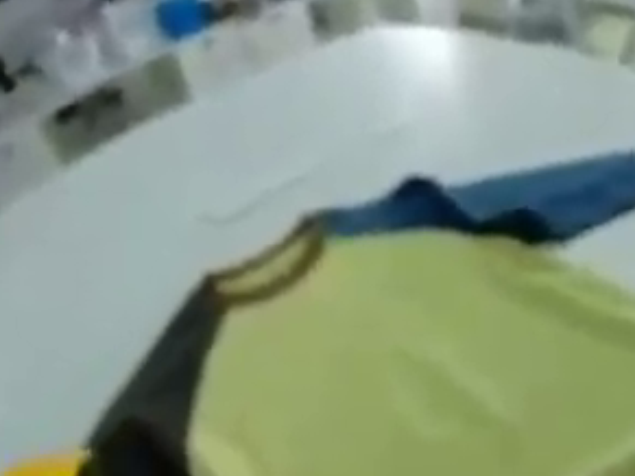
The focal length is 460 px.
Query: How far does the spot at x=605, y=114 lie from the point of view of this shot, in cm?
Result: 54.1 centimeters.
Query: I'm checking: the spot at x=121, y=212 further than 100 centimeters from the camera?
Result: No.
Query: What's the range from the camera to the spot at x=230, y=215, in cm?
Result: 55.9 centimeters.
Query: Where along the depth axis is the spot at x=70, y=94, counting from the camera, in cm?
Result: 203.0 centimeters.
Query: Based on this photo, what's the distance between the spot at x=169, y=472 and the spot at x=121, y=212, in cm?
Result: 46.7 centimeters.
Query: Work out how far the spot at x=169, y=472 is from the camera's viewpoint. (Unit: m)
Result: 0.289 meters.
